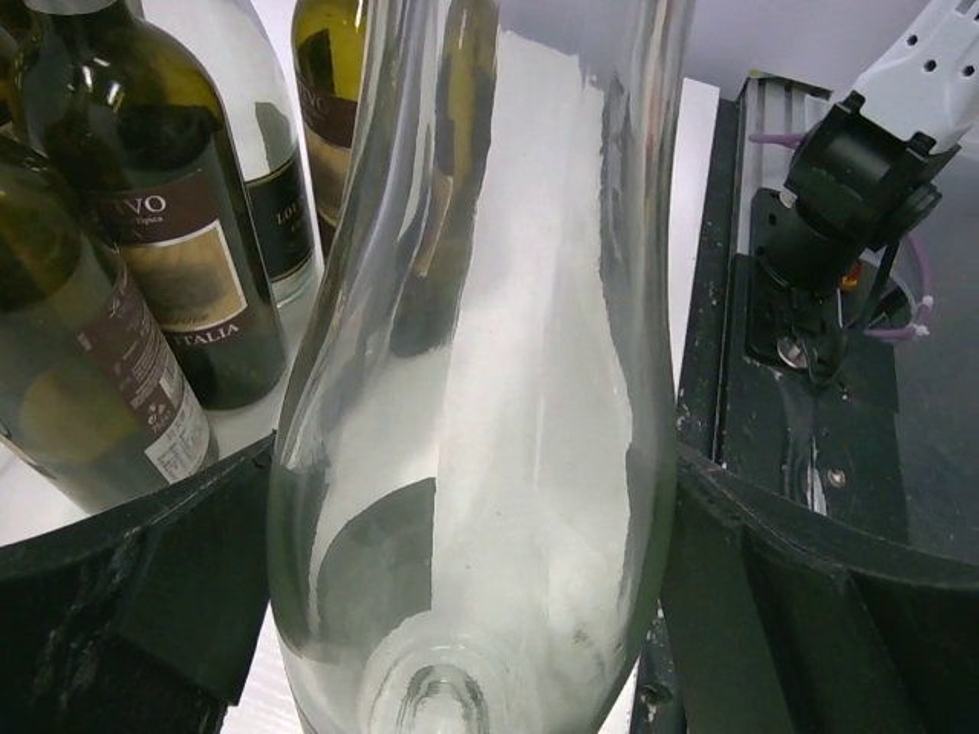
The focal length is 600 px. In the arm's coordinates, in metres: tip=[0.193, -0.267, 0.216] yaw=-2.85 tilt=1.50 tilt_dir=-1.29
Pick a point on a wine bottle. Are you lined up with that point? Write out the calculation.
Wine bottle: pixel (242, 68)
Spot straight below the gripper: (443, 635)
Gap right in the picture ≈ -0.111 m
Gap up in the picture ≈ 0.213 m
Picture right, in the arm's axes = (cos(yaw), sin(yaw)) = (cos(-2.85), sin(-2.85)) = (-0.958, -0.287)
Picture up, in the arm's axes = (-sin(yaw), cos(yaw)) = (0.287, -0.958)
Move = gap right · picture right + gap up · picture up = -0.111 · (-0.958, -0.287) + 0.213 · (0.287, -0.958) = (0.167, -0.172) m
Target = tip + move = (0.193, -0.267) + (0.167, -0.172) = (0.360, -0.439) m
Length of the move = √(0.167² + (-0.172)²) = 0.240 m
Lined up (within 0.02 m)? 0.240 ≥ 0.02, so no
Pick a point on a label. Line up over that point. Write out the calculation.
Label: pixel (164, 228)
Spot straight below the gripper: (443, 635)
Gap right in the picture ≈ -0.123 m
Gap up in the picture ≈ 0.117 m
Picture right, in the arm's axes = (cos(yaw), sin(yaw)) = (cos(-2.85), sin(-2.85)) = (-0.958, -0.287)
Picture up, in the arm's axes = (-sin(yaw), cos(yaw)) = (0.287, -0.958)
Move = gap right · picture right + gap up · picture up = -0.123 · (-0.958, -0.287) + 0.117 · (0.287, -0.958) = (0.151, -0.077) m
Target = tip + move = (0.193, -0.267) + (0.151, -0.077) = (0.344, -0.344) m
Length of the move = √(0.151² + (-0.077)²) = 0.169 m
Lined up before the move (within 0.02 m)? 0.169 ≥ 0.02, so no
